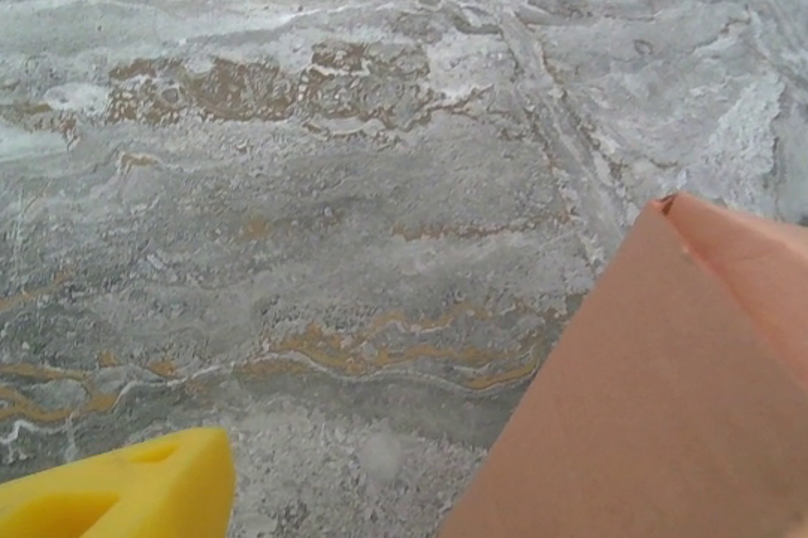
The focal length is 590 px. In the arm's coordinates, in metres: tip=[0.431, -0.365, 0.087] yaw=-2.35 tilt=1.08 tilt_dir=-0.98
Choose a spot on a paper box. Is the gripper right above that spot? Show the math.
Paper box: pixel (681, 456)
Where the gripper would land: (318, 519)
Gap right in the picture ~ 0.016 m
Gap up in the picture ~ -0.007 m, ignoring height (the point only appears above the landing spot because of the viewpoint)
Picture right, in the arm's axes = (cos(yaw), sin(yaw)) = (cos(-2.35), sin(-2.35)) = (-0.703, -0.711)
Picture up, in the arm's axes = (-sin(yaw), cos(yaw)) = (0.711, -0.703)
Move = gap right * picture right + gap up * picture up = 0.016 * (-0.703, -0.711) + (-0.007) * (0.711, -0.703) = (-0.016, -0.006) m
New position = tip + move = (0.431, -0.365) + (-0.016, -0.006) = (0.415, -0.371) m
Distance to move = sqrt((-0.016)**2 + (-0.006)**2) = 0.017 m
Lined up (within 0.02 m)? 0.017 < 0.02, so yes
